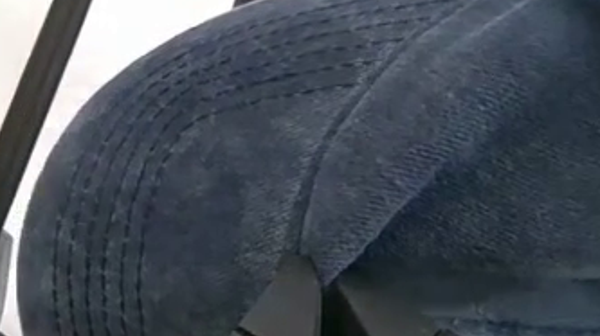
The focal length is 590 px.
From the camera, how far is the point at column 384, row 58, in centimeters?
11.7cm

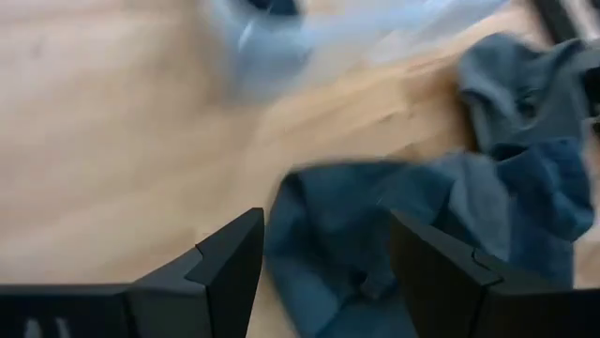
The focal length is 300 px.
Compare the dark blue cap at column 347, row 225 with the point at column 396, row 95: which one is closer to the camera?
the dark blue cap at column 347, row 225

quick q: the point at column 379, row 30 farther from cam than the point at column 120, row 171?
yes

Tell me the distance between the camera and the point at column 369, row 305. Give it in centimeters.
26.9cm

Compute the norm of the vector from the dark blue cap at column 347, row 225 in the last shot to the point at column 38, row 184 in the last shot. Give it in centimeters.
24.8cm

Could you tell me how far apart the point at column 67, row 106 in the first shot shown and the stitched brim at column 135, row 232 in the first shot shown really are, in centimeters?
357.7cm

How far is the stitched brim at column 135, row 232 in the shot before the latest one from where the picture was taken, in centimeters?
11.8cm

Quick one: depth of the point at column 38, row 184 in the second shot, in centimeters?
23.4cm

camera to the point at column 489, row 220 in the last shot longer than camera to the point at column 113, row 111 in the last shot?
yes

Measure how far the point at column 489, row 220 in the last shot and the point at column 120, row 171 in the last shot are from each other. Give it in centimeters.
35.2cm

